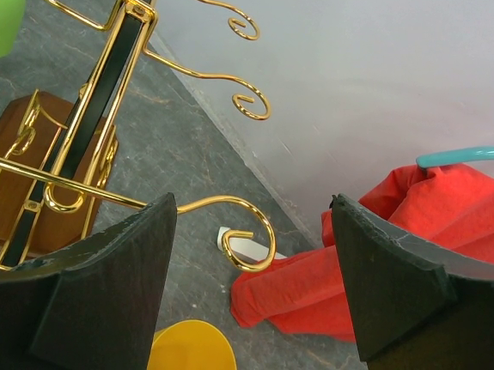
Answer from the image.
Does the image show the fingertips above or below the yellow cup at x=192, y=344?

The fingertips appear above the yellow cup at x=192, y=344 in the image.

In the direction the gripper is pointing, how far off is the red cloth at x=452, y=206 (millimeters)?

That'd be 62 millimeters.

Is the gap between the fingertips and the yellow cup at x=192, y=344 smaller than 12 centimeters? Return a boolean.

False

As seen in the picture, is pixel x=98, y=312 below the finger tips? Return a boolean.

True.

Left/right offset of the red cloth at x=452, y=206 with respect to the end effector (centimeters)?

16.0 centimeters to the right.

